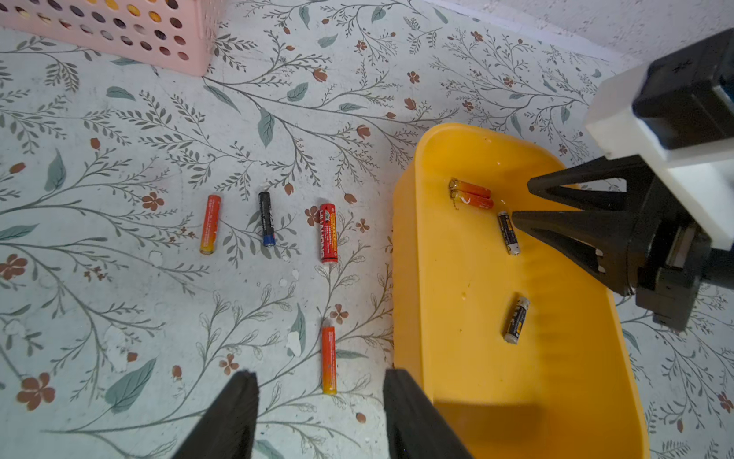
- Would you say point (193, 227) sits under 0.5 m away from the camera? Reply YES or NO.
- YES
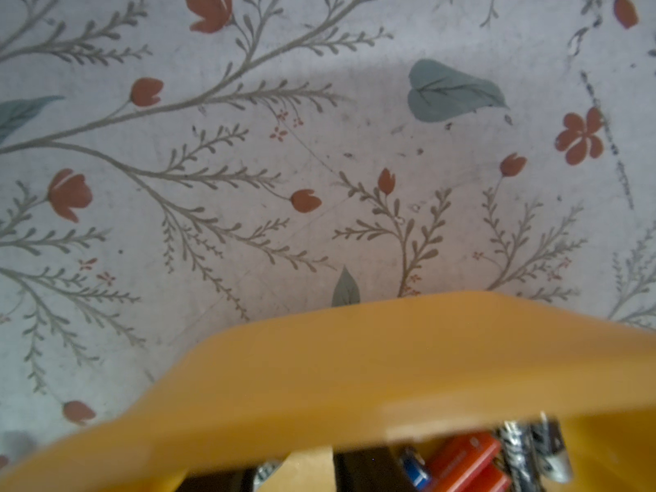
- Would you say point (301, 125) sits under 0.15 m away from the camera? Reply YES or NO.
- YES
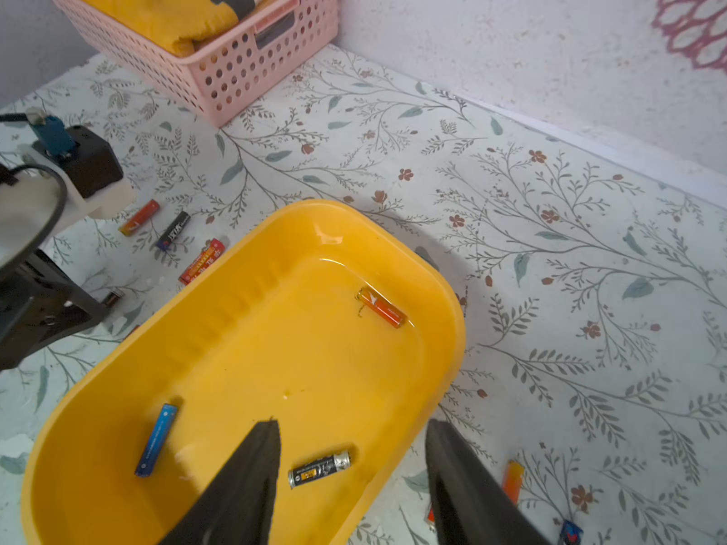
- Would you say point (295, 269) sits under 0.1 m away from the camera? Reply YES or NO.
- NO
